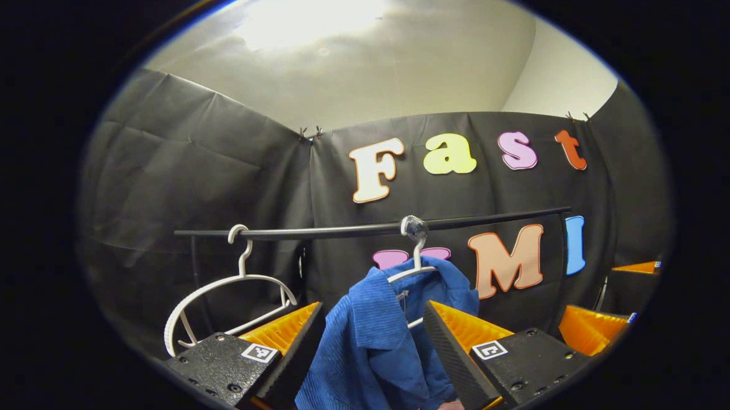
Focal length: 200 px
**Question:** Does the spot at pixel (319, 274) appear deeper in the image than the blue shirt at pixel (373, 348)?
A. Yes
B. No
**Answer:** A.

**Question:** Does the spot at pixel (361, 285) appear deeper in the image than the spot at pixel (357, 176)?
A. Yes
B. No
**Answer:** B.

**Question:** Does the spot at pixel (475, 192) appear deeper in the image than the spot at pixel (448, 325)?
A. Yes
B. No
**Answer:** A.

